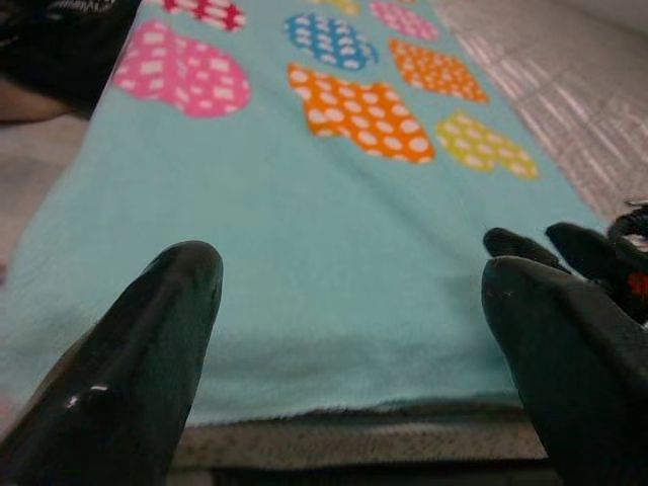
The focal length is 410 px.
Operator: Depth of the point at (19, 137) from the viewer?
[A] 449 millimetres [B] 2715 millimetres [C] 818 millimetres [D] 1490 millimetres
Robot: [C]
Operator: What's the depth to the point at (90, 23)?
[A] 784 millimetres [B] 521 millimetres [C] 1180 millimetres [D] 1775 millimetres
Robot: [A]
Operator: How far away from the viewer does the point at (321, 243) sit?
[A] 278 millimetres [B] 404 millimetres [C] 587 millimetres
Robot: [A]
